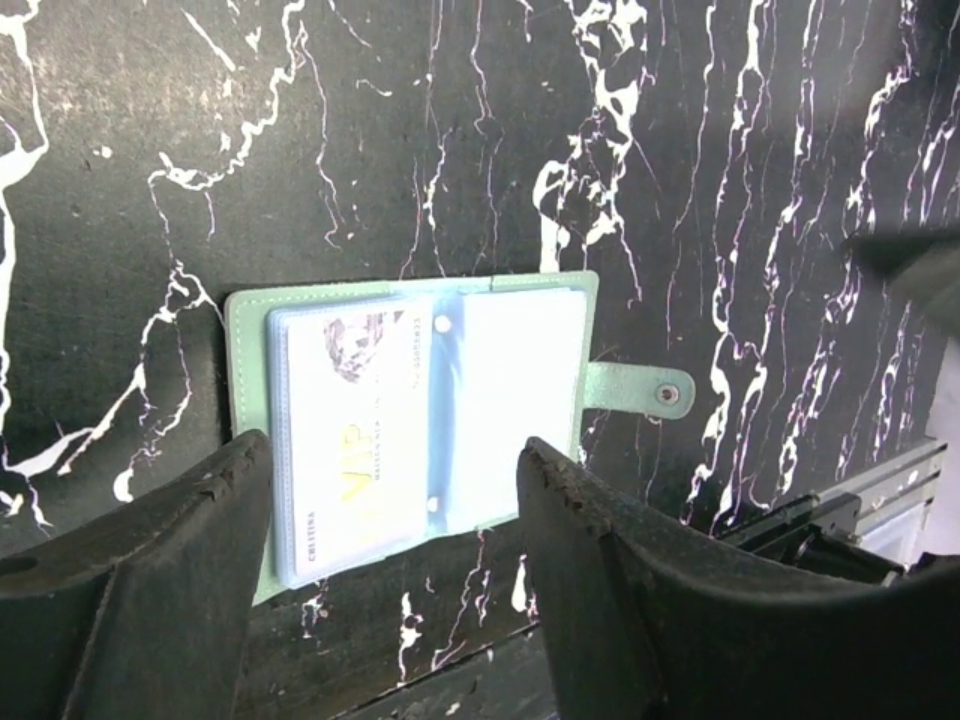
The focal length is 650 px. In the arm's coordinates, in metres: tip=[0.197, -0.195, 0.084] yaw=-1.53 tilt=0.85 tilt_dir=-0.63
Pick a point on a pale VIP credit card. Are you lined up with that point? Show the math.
Pale VIP credit card: pixel (359, 348)
Spot straight below the gripper: (282, 386)
Gap right in the image ≈ 0.027 m
Gap up in the image ≈ 0.008 m
Image right, in the arm's axes = (cos(yaw), sin(yaw)) = (cos(-1.53), sin(-1.53)) = (0.041, -0.999)
Image up, in the arm's axes = (-sin(yaw), cos(yaw)) = (0.999, 0.041)
Move = gap right × image right + gap up × image up = 0.027 × (0.041, -0.999) + 0.008 × (0.999, 0.041) = (0.009, -0.027) m
Target = tip + move = (0.197, -0.195) + (0.009, -0.027) = (0.206, -0.222) m
Length of the move = √(0.009² + (-0.027)²) = 0.028 m
Lined up (within 0.02 m)? 0.028 ≥ 0.02, so no
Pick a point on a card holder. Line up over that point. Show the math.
Card holder: pixel (398, 378)
Spot straight below the gripper: (282, 386)
Gap right in the image ≈ 0.044 m
Gap up in the image ≈ -0.005 m
Image right, in the arm's axes = (cos(yaw), sin(yaw)) = (cos(-1.53), sin(-1.53)) = (0.041, -0.999)
Image up, in the arm's axes = (-sin(yaw), cos(yaw)) = (0.999, 0.041)
Move = gap right × image right + gap up × image up = 0.044 × (0.041, -0.999) + (-0.005) × (0.999, 0.041) = (-0.003, -0.044) m
Target = tip + move = (0.197, -0.195) + (-0.003, -0.044) = (0.194, -0.239) m
Length of the move = √((-0.003)² + (-0.044)²) = 0.044 m
Already lined up (within 0.02 m)? 0.044 ≥ 0.02, so no
